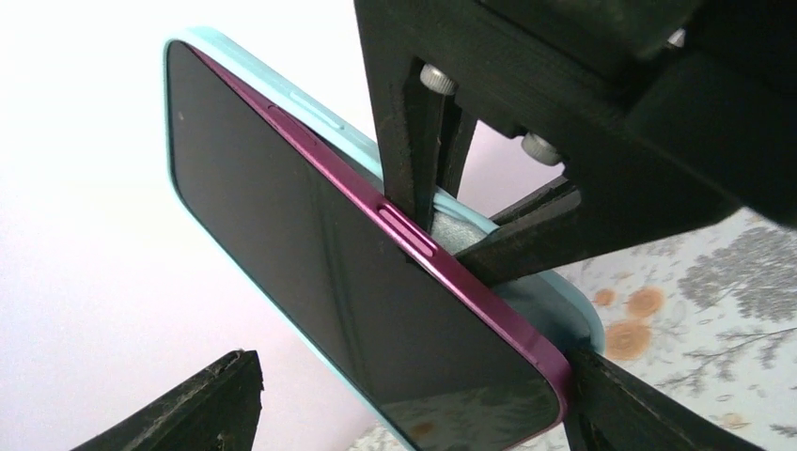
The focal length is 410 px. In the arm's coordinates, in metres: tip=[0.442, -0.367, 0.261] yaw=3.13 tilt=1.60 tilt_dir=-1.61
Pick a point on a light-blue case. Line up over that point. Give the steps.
Light-blue case: at (203, 38)
Spot straight below the gripper: (468, 433)
Gap right in the image ≈ 0.000 m
Gap up in the image ≈ 0.044 m
Image right, in the arm's axes = (cos(yaw), sin(yaw)) = (cos(3.13), sin(3.13)) = (-1.000, 0.012)
Image up, in the arm's axes = (-sin(yaw), cos(yaw)) = (-0.012, -1.000)
Move = gap right × image right + gap up × image up = 0.000 × (-1.000, 0.012) + 0.044 × (-0.012, -1.000) = (-0.001, -0.044) m
Goal = tip + move = (0.442, -0.367) + (-0.001, -0.044) = (0.441, -0.411) m
Length of the move = √((-0.001)² + (-0.044)²) = 0.044 m
Lined up already (within 0.02 m)? 0.044 ≥ 0.02, so no
